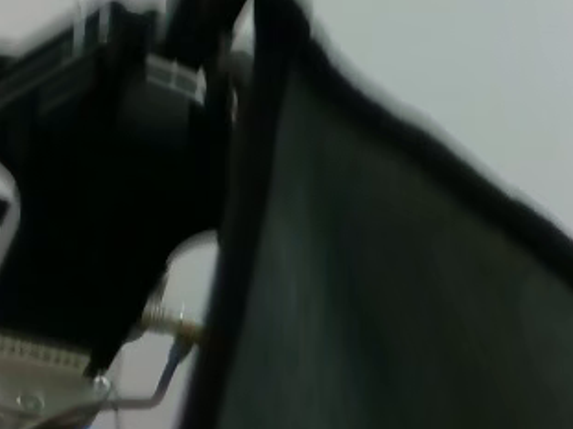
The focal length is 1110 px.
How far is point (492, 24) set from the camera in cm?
85.9

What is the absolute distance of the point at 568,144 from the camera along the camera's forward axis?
873 millimetres

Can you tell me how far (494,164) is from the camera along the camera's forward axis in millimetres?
849

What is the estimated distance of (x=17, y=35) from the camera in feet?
2.439

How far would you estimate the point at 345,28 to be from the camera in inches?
32.15

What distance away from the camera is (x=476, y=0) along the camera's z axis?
0.857 meters
